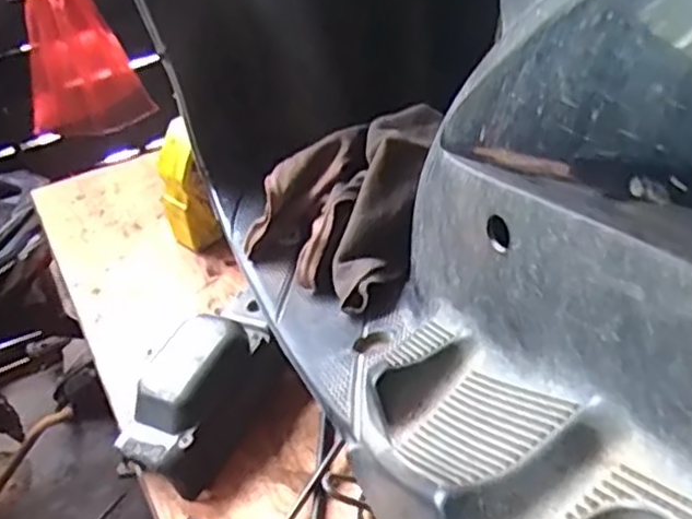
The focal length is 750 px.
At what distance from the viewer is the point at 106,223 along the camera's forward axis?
112.3 centimetres

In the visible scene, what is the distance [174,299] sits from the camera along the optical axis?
0.985m

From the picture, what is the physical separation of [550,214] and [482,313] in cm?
9.6

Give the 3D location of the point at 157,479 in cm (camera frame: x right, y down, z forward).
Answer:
(-19.1, 22.3, 76.2)

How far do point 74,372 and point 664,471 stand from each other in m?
1.749

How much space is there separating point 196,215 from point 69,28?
72.0 cm

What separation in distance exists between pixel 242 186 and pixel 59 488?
1.231 metres

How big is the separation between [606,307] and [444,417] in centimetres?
11.8

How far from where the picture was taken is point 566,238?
0.254 m

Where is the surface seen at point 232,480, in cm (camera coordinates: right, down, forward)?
(-11.4, 22.2, 75.4)

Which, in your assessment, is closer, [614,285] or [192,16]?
[614,285]

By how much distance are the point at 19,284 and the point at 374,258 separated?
997 millimetres

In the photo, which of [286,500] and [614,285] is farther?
[286,500]

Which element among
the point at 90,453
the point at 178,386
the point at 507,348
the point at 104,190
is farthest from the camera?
the point at 90,453

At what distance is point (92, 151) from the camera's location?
67.10 inches

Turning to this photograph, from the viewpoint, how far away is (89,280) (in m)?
1.040

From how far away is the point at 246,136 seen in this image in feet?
2.373

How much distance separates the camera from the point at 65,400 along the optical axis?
1752 millimetres

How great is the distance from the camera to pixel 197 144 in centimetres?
74.5

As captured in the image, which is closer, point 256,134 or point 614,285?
point 614,285

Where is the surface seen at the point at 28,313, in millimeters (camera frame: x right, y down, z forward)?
(-604, 102, 1427)

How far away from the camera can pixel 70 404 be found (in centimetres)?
175.5

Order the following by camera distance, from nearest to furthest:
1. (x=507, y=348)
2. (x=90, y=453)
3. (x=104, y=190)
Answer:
(x=507, y=348) → (x=104, y=190) → (x=90, y=453)
